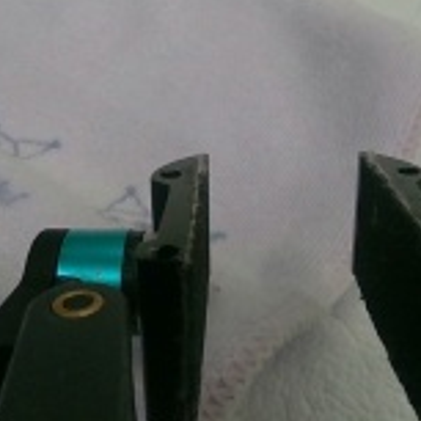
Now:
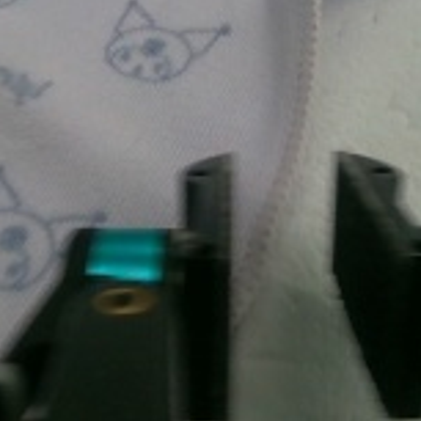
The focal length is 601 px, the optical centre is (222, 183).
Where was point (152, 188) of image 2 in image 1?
hidden
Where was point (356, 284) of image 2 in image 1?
on the gripper
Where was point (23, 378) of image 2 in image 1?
on the gripper
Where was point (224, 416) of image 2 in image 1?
on the gripper
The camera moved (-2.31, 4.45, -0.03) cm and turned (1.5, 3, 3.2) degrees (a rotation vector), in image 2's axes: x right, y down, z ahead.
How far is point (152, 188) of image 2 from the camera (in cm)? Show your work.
Same point in image 1: hidden, so can't triangulate
Depth ≈ 12.8 cm
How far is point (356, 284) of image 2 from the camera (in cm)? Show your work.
Same point in image 1: it moves with the camera, so can't triangulate
Depth ≈ 8.6 cm
